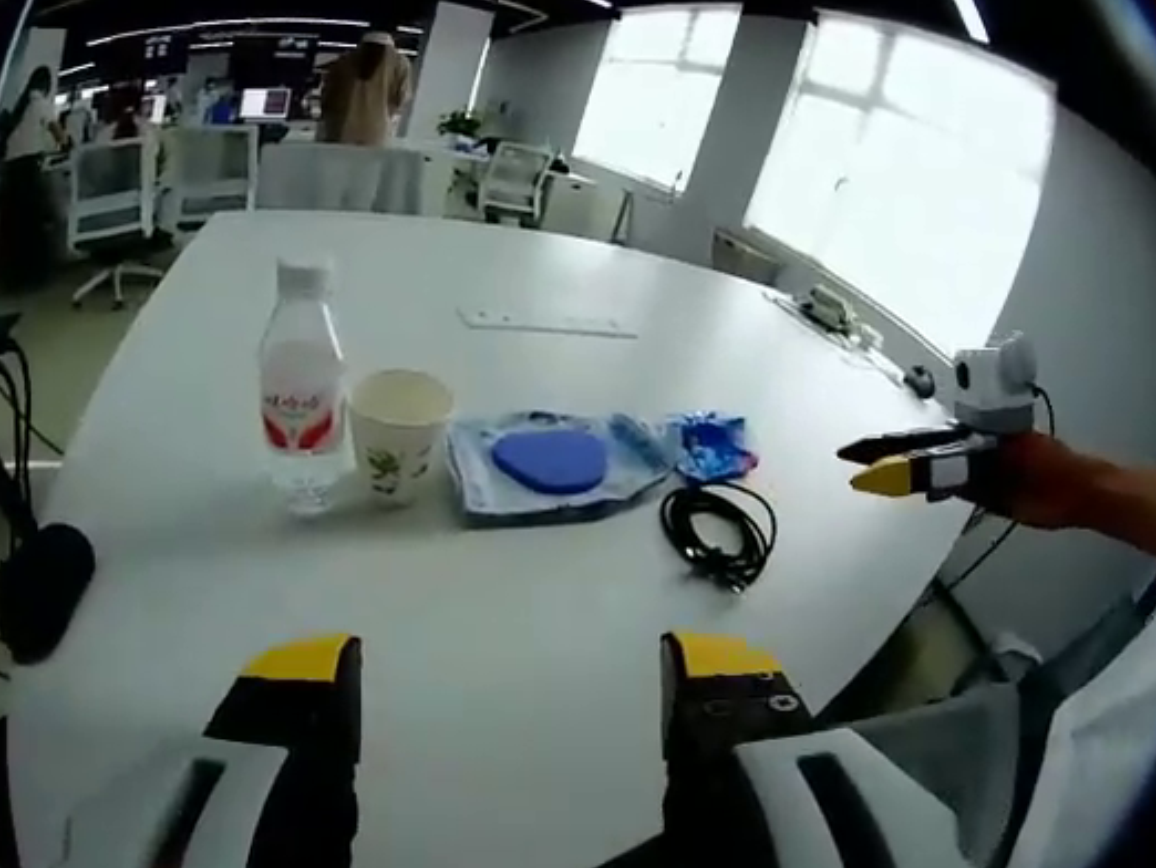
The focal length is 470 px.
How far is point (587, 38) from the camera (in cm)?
372.6
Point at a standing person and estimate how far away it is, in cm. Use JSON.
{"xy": [370, 83], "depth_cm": 198.8}
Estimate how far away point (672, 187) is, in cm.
320.3
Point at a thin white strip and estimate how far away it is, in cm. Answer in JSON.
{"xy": [545, 317], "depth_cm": 68.7}
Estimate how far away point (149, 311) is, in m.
0.45
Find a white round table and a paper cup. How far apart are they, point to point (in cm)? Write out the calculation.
White round table: at (455, 641), depth ≈ 26.2 cm
Paper cup: at (397, 432), depth ≈ 28.6 cm
Gap across the image ≈ 13.1 cm
Depth gap = 28.6 - 26.2 = 2.4 cm
Distance = √(gap across the image² + depth gap²) = √(13.1² + 2.4²) = 13.3 cm
